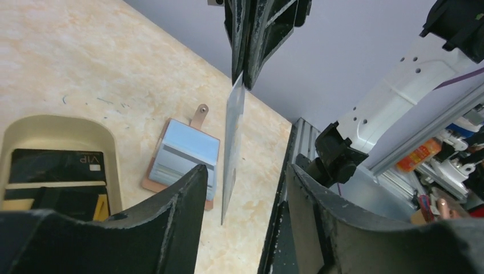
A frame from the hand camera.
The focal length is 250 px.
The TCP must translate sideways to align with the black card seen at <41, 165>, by 8.8 in to the left.
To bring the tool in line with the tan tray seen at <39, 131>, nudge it left.
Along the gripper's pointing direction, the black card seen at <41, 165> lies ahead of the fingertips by 2.6 in.
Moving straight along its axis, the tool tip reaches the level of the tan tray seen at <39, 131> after 4.1 in.
